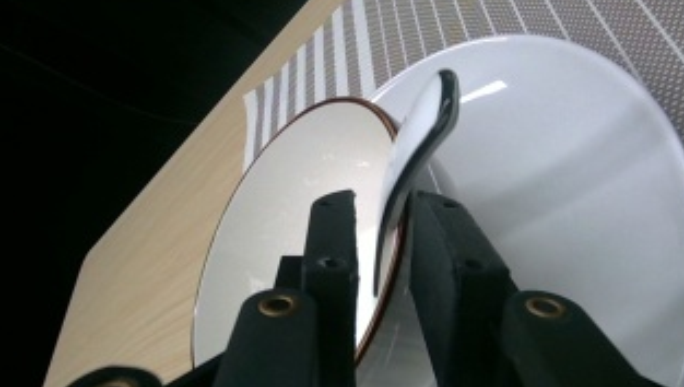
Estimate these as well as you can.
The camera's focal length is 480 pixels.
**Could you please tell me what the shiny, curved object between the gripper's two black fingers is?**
It looks like a spoon.

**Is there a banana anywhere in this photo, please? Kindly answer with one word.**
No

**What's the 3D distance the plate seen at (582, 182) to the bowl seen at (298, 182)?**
The distance is about 4.1 inches.

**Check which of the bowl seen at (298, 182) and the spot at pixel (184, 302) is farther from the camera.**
Looks like the spot at pixel (184, 302).

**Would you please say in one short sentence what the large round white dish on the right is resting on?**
It is resting on a grey and white striped placemat.

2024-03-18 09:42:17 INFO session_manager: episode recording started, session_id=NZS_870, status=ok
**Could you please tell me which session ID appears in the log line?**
The session ID is NZS_870.

